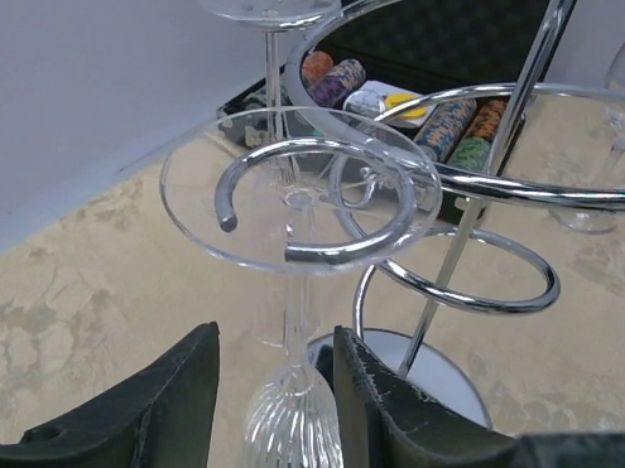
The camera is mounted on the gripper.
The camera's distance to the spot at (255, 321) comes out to 37.3 centimetres.
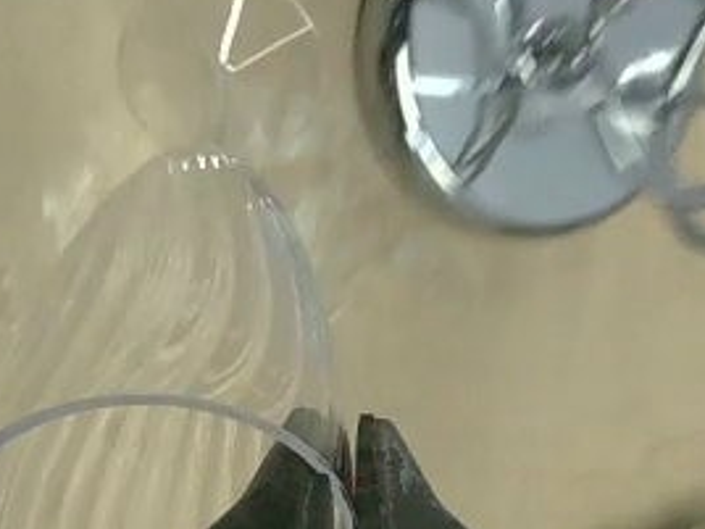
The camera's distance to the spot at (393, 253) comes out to 41.7 centimetres.
